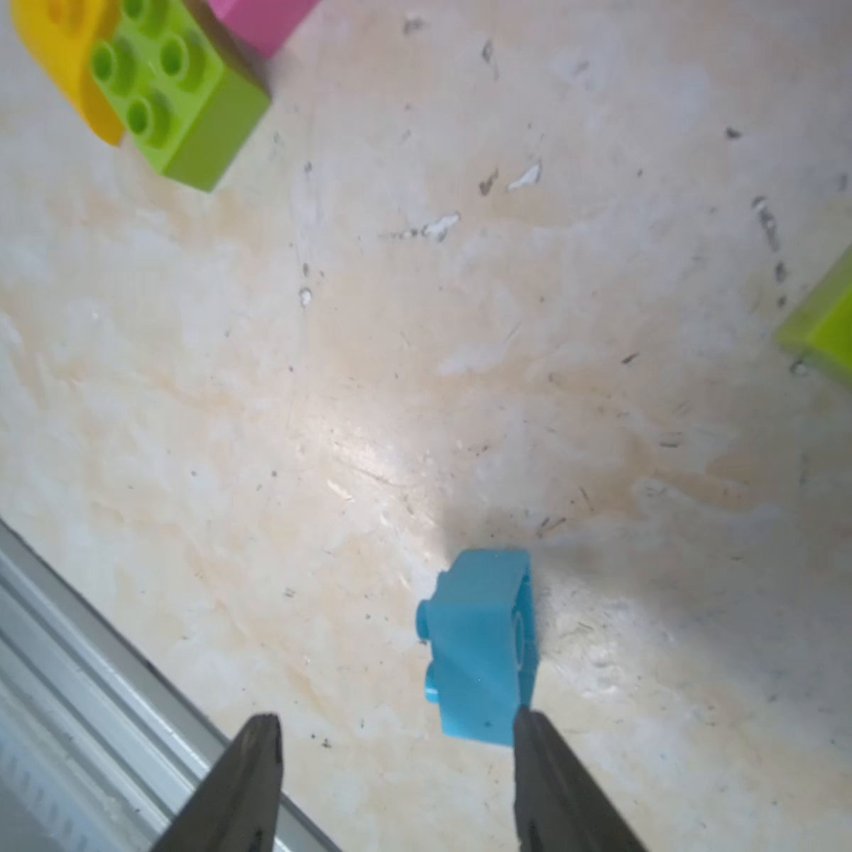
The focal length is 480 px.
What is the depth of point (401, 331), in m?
0.13
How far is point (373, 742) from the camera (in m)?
0.17
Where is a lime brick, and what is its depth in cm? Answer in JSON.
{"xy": [184, 93], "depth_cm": 11.9}
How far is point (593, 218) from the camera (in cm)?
10.6
